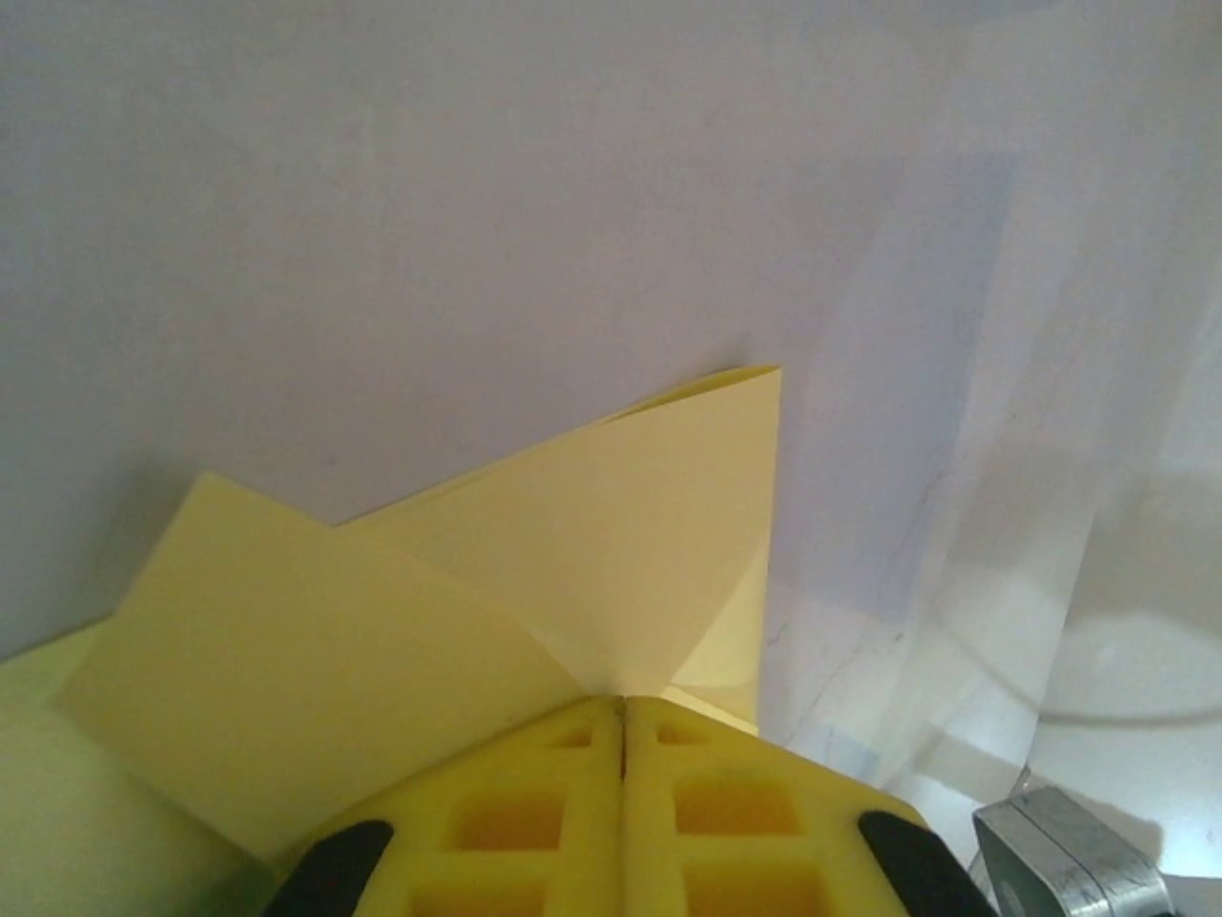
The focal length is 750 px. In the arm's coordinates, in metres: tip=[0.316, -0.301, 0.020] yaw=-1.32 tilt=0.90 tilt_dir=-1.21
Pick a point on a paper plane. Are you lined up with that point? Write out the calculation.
Paper plane: pixel (575, 554)
Spot straight below the gripper: (600, 724)
Error right in the picture ~ -0.004 m
Error up in the picture ~ 0.027 m
Picture right, in the arm's axes = (cos(yaw), sin(yaw)) = (cos(-1.32), sin(-1.32)) = (0.248, -0.969)
Picture up, in the arm's axes = (-sin(yaw), cos(yaw)) = (0.969, 0.248)
Move = error right * picture right + error up * picture up = -0.004 * (0.248, -0.969) + 0.027 * (0.969, 0.248) = (0.025, 0.011) m
New position = tip + move = (0.316, -0.301) + (0.025, 0.011) = (0.341, -0.290) m
Distance to move = sqrt(0.025**2 + 0.011**2) = 0.027 m
Lined up (within 0.02 m)? 0.027 >= 0.02, so no
